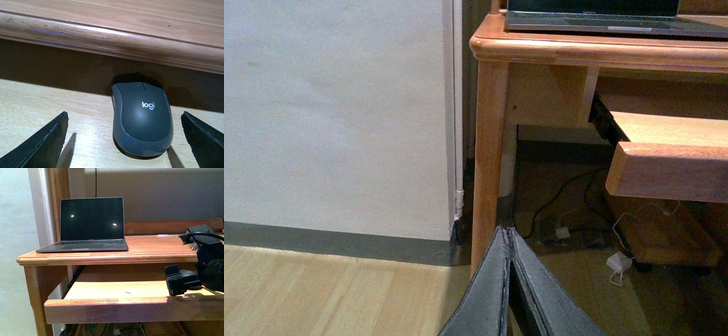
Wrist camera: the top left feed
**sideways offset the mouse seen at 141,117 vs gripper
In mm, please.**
right: 17

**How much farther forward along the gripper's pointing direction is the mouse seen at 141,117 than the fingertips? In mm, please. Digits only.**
13

